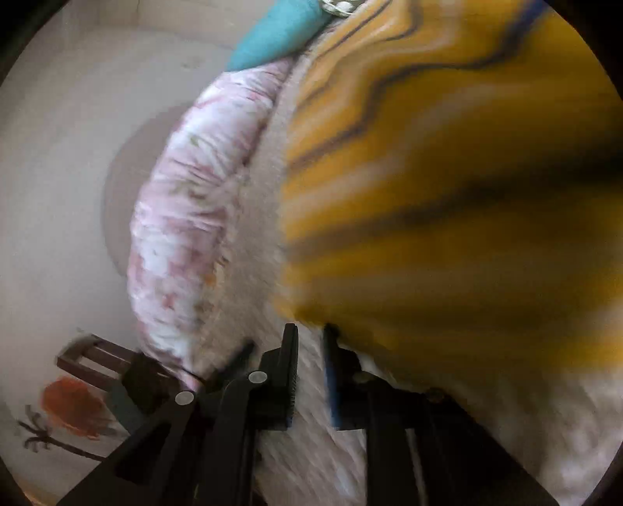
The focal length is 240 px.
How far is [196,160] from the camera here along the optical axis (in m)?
0.496

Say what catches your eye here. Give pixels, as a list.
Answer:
- folded yellow garment [448, 175]

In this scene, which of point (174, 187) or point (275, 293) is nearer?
point (275, 293)

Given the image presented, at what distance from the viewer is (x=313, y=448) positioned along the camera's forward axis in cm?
10.2

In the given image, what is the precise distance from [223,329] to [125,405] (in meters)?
0.198

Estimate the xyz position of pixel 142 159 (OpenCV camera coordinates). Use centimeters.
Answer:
(-100.6, -65.5, 109.9)

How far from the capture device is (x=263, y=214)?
0.295m

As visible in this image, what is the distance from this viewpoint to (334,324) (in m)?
0.126

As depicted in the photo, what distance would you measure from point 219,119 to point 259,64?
0.251m

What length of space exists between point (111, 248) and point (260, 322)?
1339mm

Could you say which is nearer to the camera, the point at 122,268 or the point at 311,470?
the point at 311,470

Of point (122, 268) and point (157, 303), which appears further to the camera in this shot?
point (122, 268)

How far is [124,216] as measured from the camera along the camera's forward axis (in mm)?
1058

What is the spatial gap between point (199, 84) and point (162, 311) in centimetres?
175.7

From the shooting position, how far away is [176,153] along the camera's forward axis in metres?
0.488

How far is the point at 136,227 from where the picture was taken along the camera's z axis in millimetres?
528

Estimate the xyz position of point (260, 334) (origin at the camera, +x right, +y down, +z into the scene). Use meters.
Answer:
(-0.042, 0.061, 0.204)

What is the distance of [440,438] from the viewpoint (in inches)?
1.77
